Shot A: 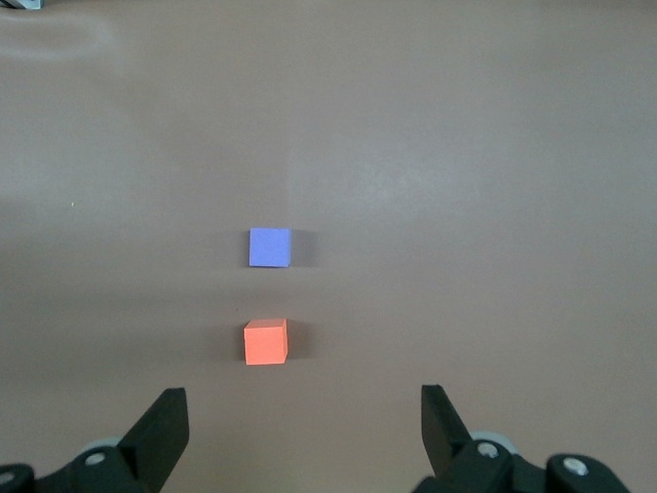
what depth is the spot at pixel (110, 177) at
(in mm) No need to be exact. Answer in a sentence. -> The spot at pixel (110, 177) appears at a camera distance of 683 mm.
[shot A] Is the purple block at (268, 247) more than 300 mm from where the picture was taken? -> Yes.
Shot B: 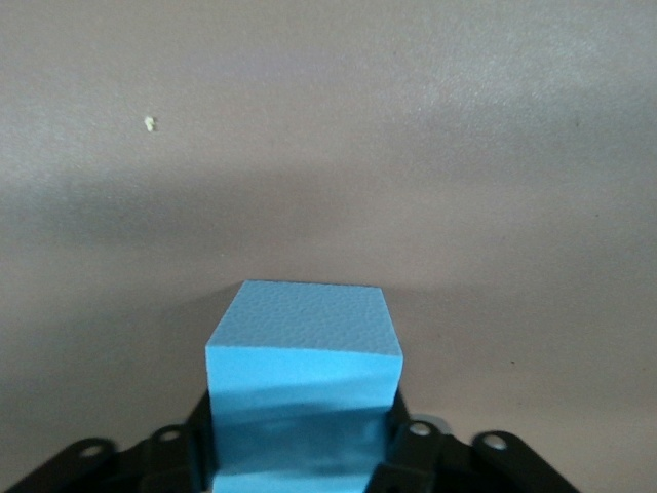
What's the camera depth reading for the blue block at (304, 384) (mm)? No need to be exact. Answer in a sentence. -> As far as I can tell, the blue block at (304, 384) is 124 mm from the camera.
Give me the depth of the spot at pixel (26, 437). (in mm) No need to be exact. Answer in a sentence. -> The distance from the camera to the spot at pixel (26, 437) is 195 mm.
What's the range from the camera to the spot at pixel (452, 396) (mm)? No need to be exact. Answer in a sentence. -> The distance from the camera to the spot at pixel (452, 396) comes out to 193 mm.
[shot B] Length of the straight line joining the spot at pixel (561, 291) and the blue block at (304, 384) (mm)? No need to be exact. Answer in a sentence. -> Taking depth into account, the spot at pixel (561, 291) and the blue block at (304, 384) are 127 mm apart.
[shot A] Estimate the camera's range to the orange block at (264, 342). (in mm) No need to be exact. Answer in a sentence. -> The orange block at (264, 342) is at a depth of 645 mm.
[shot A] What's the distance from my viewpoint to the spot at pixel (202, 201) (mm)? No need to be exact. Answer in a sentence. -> The spot at pixel (202, 201) sits 686 mm from the camera.
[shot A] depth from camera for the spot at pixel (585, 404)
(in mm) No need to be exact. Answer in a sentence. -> The distance between the lens and the spot at pixel (585, 404) is 719 mm.
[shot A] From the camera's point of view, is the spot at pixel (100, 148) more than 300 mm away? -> Yes.
